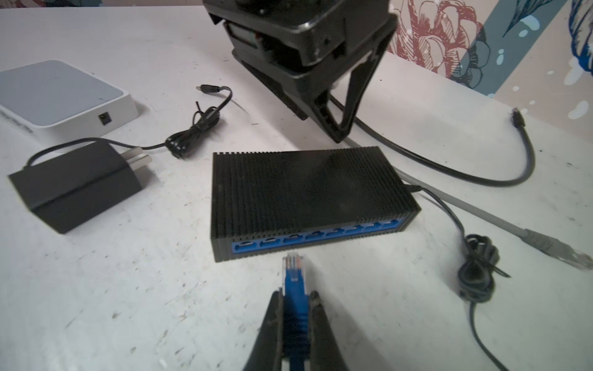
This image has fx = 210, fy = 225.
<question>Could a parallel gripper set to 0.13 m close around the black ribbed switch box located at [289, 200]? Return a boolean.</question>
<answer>True</answer>
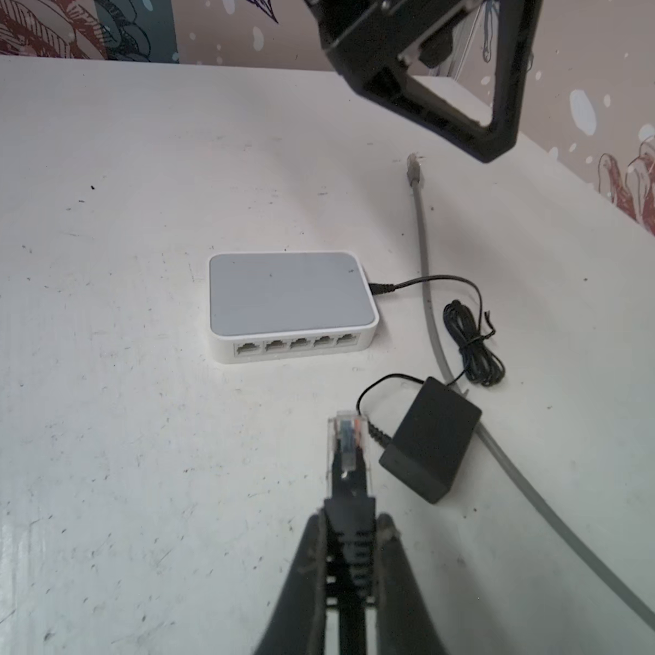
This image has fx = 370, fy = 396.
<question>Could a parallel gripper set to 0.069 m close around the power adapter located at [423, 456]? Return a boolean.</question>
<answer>True</answer>
